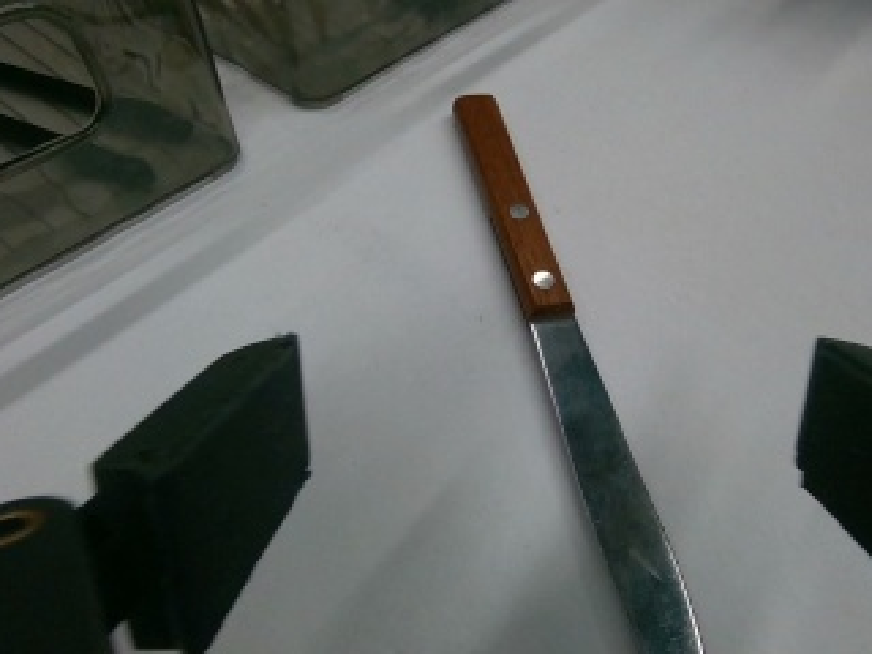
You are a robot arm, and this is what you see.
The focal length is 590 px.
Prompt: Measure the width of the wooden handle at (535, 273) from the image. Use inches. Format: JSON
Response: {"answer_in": 0.5}

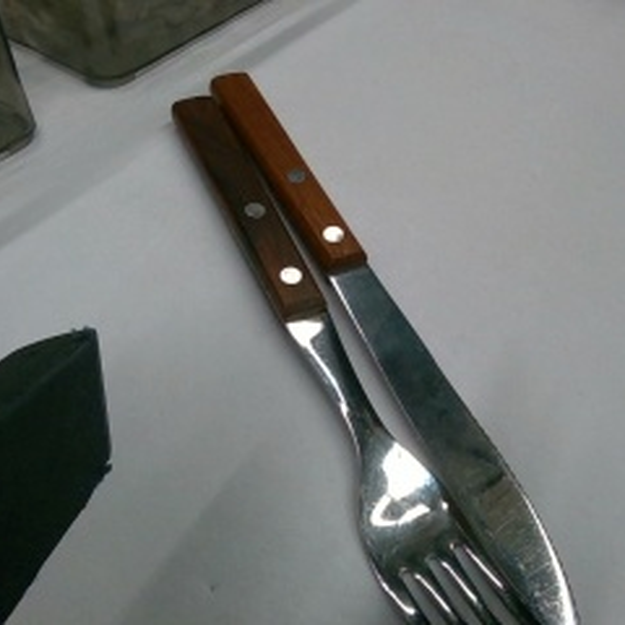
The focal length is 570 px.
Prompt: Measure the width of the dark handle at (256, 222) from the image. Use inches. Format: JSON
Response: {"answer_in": 0.6}

